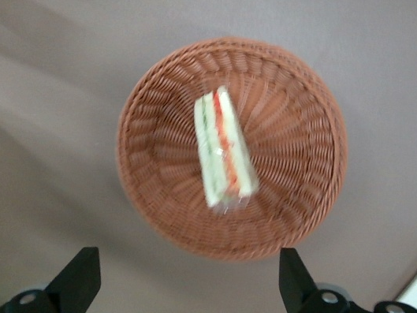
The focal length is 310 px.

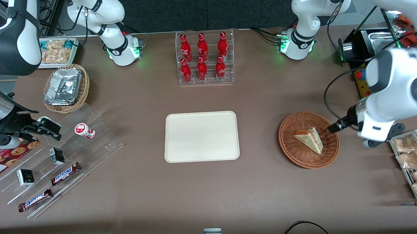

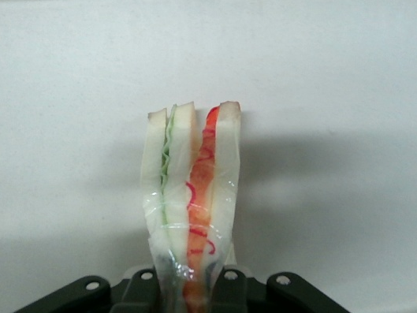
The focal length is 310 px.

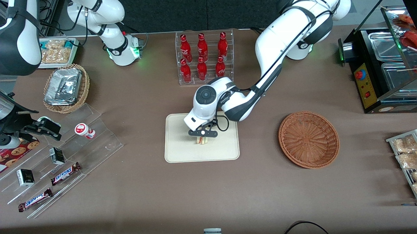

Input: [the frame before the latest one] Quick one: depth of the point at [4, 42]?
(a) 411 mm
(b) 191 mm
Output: b
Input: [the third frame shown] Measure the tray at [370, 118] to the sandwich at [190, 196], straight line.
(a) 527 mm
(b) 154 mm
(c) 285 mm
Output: b
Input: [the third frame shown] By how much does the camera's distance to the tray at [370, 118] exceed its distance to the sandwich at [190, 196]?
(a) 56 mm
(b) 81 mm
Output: b
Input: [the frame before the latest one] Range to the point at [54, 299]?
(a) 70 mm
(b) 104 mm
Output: b
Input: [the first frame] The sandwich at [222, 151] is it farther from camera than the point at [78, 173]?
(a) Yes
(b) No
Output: b
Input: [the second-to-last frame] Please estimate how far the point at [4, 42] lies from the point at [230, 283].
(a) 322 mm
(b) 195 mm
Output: b
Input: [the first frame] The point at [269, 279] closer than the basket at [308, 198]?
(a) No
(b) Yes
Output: a
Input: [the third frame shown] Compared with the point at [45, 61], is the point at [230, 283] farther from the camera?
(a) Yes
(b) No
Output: b
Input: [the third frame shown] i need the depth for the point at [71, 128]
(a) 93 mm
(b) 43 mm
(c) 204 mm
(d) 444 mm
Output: c
